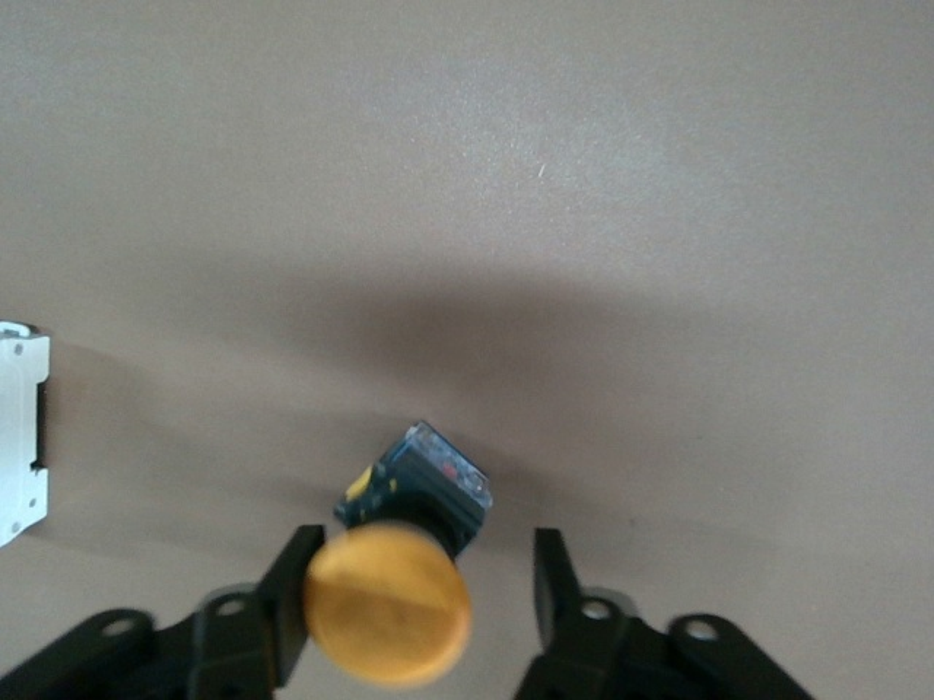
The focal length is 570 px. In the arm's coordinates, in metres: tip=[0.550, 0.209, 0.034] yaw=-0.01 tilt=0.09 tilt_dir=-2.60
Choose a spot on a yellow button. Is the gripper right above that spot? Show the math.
Yellow button: at (387, 601)
Where the gripper would land: (433, 557)
Error right in the picture ≈ -0.005 m
Error up in the picture ≈ 0.011 m, after correcting for the viewing angle (in raw pixels, the point is below the landing spot)
Picture right, in the arm's axes = (cos(yaw), sin(yaw)) = (cos(-0.01), sin(-0.01)) = (1.000, -0.010)
Picture up, in the arm's axes = (-sin(yaw), cos(yaw)) = (0.010, 1.000)
Move = error right × picture right + error up × picture up = -0.005 × (1.000, -0.010) + 0.011 × (0.010, 1.000) = (-0.005, 0.011) m
New position = tip + move = (0.550, 0.209) + (-0.005, 0.011) = (0.545, 0.220) m
Distance to move = √((-0.005)² + 0.011²) = 0.012 m
Lined up (within 0.02 m)? 0.012 < 0.02, so yes
